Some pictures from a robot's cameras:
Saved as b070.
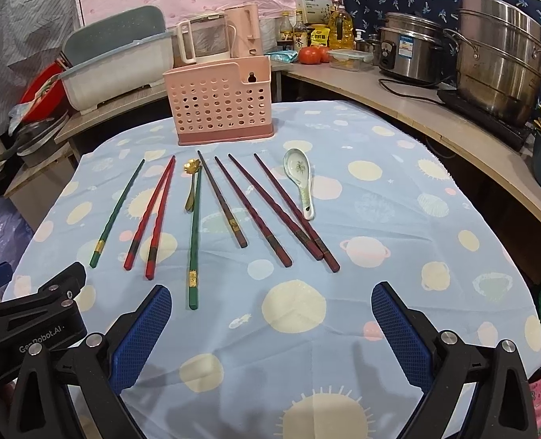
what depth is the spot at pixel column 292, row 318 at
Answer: About 7.5 inches from the camera.
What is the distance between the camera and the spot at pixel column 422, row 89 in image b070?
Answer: I'd estimate 24.7 inches.
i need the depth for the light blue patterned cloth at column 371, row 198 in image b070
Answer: About 11.6 inches from the camera.
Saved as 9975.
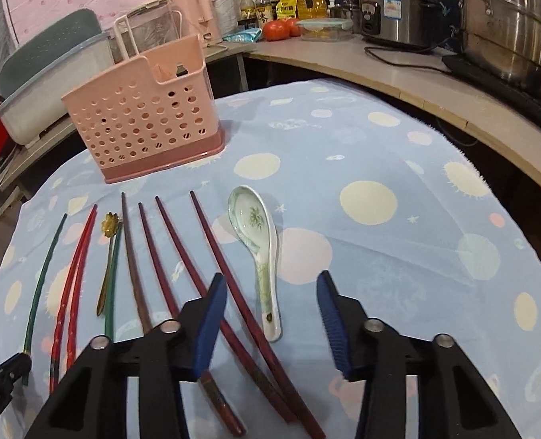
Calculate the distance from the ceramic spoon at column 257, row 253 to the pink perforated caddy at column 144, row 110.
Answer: Approximately 8.0 inches.
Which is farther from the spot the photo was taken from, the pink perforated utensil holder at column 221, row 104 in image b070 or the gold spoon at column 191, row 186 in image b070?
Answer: It would be the pink perforated utensil holder.
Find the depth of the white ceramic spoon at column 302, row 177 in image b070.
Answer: Looks like 12.9 inches.
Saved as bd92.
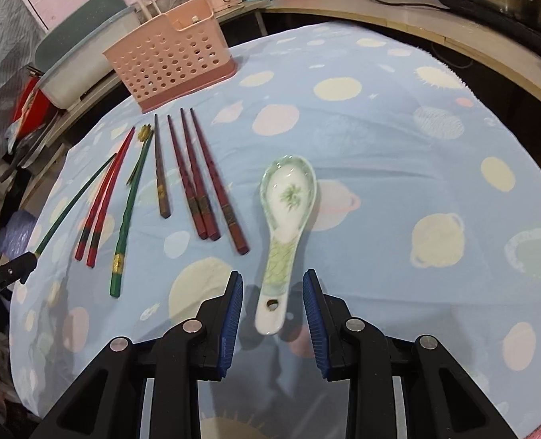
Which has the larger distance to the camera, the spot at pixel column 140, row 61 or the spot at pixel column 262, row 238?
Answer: The spot at pixel column 140, row 61 is further.
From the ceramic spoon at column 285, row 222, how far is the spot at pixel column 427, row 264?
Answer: Somewhere around 3.5 inches.
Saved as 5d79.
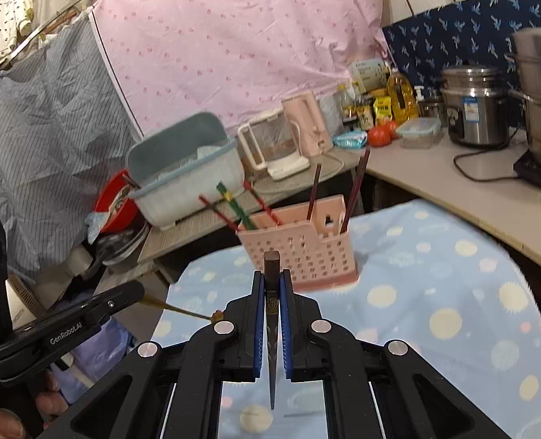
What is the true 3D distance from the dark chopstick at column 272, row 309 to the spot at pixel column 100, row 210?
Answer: I'd say 43.0 inches.
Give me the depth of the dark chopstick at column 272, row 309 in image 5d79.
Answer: About 4.6 inches.
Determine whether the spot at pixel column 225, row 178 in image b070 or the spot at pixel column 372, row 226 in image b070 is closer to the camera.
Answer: Pretty sure it's the spot at pixel column 372, row 226 in image b070.
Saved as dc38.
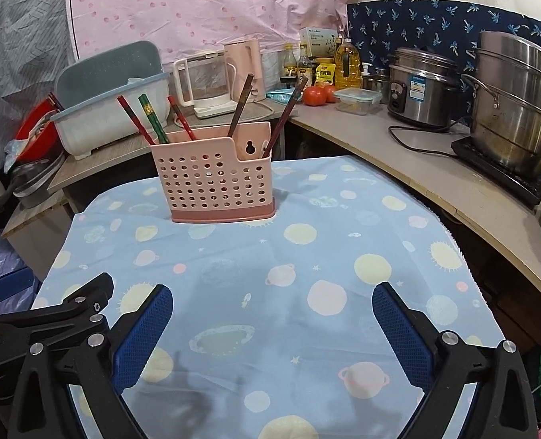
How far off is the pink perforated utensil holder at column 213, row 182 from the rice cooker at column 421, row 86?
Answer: ~26.5 inches
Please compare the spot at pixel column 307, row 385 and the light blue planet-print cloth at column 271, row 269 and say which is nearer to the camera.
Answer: The spot at pixel column 307, row 385 is nearer the lens.
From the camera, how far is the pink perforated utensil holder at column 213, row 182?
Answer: Maybe 14.4 inches.
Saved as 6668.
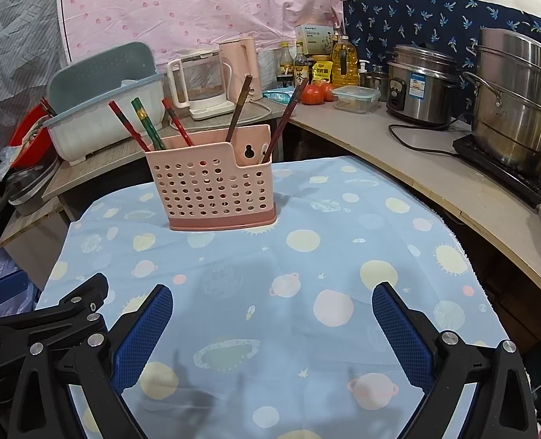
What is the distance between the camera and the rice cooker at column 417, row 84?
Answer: The rice cooker at column 417, row 84 sits about 22.2 inches away.
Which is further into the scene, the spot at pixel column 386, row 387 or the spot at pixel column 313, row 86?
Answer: The spot at pixel column 313, row 86 is further away.
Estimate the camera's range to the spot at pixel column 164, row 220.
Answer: 16.7 inches, roughly.
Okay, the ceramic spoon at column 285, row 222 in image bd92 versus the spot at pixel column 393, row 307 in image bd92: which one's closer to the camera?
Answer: The nearer one is the spot at pixel column 393, row 307 in image bd92.
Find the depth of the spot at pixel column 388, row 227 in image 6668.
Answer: 14.4 inches, roughly.
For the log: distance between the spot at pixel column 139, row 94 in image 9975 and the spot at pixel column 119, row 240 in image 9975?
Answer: Roughly 6.2 inches.
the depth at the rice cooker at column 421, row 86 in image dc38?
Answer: 22.3 inches.
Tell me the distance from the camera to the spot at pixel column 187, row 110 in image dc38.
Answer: That's 30.3 inches.
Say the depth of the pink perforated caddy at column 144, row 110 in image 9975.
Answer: Somewhere near 9.1 inches.
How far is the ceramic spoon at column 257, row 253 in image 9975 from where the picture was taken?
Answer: Roughly 7.3 inches from the viewpoint.
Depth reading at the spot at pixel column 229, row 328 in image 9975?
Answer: I'd estimate 5.8 inches.
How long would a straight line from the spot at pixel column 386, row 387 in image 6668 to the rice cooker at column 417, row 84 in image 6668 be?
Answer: roughly 29.8 inches
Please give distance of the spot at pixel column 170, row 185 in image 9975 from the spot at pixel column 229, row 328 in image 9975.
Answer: Straight line: 7.0 inches.
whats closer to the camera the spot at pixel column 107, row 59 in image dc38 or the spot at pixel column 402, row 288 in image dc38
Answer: Closer: the spot at pixel column 402, row 288 in image dc38
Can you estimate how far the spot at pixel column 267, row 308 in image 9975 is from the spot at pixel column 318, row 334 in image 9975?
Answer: Approximately 1.5 inches.
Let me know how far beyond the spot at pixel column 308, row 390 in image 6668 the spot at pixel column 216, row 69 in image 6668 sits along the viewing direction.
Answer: About 25.3 inches further away.
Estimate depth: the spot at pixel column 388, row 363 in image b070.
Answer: Looks like 6.1 inches.
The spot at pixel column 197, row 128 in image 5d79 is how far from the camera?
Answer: 34.2 inches.
